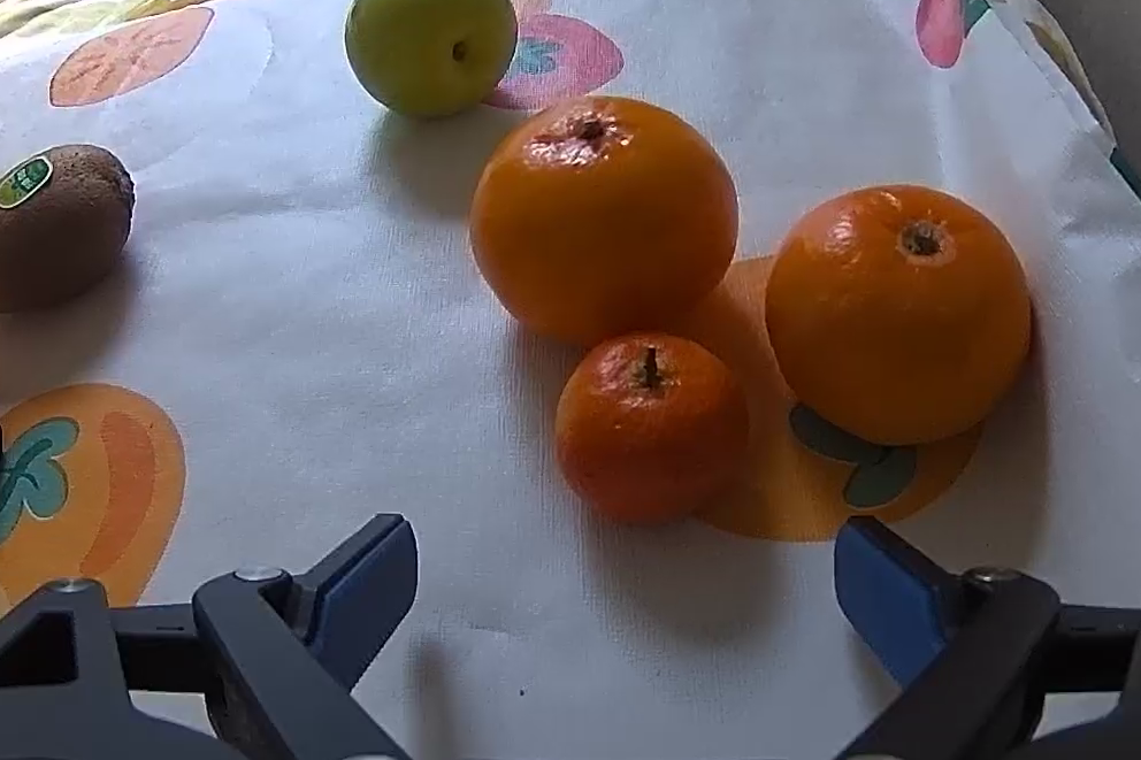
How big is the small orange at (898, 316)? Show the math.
Real size ~ 5.5 cm
Endpoints: (867, 188), (930, 441)
Apparent size = sqrt((930 - 867)**2 + (441 - 188)**2) = 261 px
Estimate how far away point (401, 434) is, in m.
0.191
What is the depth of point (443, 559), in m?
0.170
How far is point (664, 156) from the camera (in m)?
0.180
